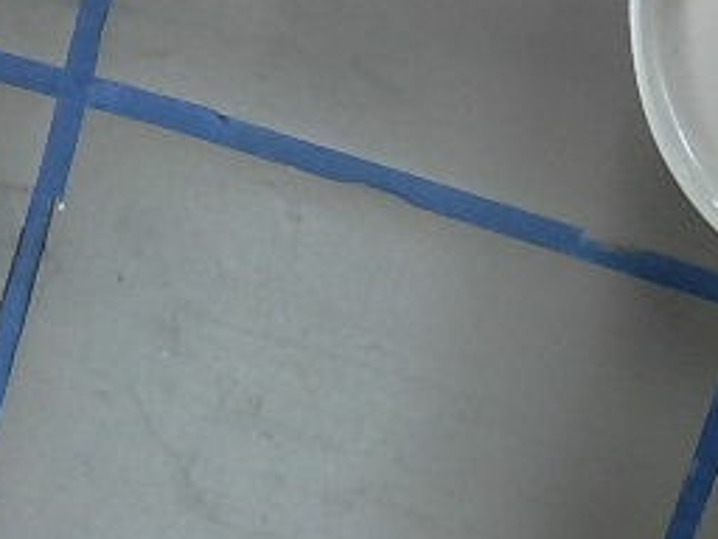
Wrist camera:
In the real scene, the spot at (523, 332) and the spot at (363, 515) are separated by 92 mm, point to point.
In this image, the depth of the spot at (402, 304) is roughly 481 mm.
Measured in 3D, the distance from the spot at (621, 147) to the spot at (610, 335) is 69 mm.
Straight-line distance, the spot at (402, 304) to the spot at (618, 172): 93 mm.
